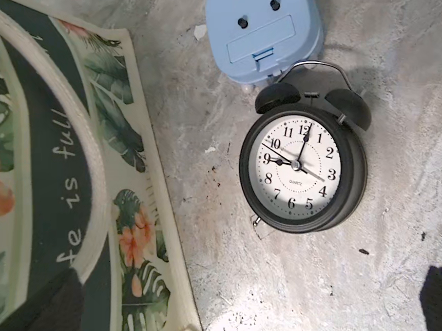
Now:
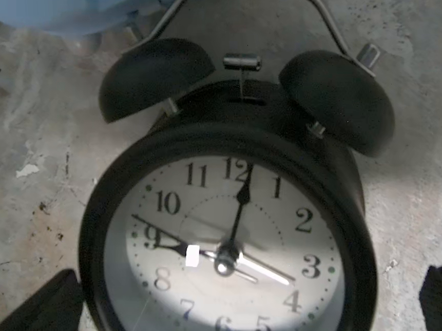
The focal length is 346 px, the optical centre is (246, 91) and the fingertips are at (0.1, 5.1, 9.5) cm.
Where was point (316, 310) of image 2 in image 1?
[331, 195]
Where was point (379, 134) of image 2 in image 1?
[365, 121]
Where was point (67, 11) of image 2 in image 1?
[248, 71]
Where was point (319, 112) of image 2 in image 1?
[338, 110]
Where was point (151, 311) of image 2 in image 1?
[263, 192]
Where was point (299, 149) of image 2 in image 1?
[332, 120]
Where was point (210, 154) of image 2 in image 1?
[295, 121]
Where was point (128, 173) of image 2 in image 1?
[261, 126]
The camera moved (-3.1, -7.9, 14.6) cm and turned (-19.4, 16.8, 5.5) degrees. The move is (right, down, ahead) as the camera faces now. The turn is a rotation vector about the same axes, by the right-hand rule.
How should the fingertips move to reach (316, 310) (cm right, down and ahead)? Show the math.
Match in image 1: (331, 195)
Lens distortion: small
Without the rotation = (331, 195) rotated by (19.4, -16.8, -5.5) degrees = (229, 70)
Shift in y = 70 - 310 = -240 px
Pixels from centre = 70 - 91 = -21 px
Depth = (focal length * move down - pixels from centre * move ahead) / shift = (346 * (-7.9) - (-21) * 14.6) / (-240) = (-2733.4 - (-306.6)) / (-240) = -2426.8 / (-240) = 10.1 cm
Right of the camera: about 2.0 cm
Down from the camera: about 6.0 cm
Offset = (right, down, depth) - fingertips = (2.0, 6.0, 10.1) - (0.1, 5.1, 9.5) = (1.9, 0.9, 0.6) cm
Between the fingers? maybe
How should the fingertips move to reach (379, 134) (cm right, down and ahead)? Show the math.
Match in image 1: (365, 121)
Lens distortion: small
Without the rotation = (365, 121) rotated by (19.4, -16.8, -5.5) degrees = (257, -4)
Shift in y = -4 - 134 = -138 px
Pixels from centre = -4 - 91 = -95 px
Depth = (focal length * move down - pixels from centre * move ahead) / shift = (346 * (-7.9) - (-95) * 14.6) / (-138) = (-2733.4 - (-1387)) / (-138) = -1346.4 / (-138) = 9.8 cm
Right of the camera = (x - centre x) * depth / focal length = (379 - 246) * 9.8 / 346 = 3.8 cm
Down from the camera = (y - centre y) * depth / focal length = (134 - 91) * 9.8 / 346 = 1.2 cm
Offset = (right, down, depth) - fingertips = (3.8, 1.2, 9.8) - (0.1, 5.1, 9.5) = (3.7, -3.9, 0.3) cm
Between the fingers? no
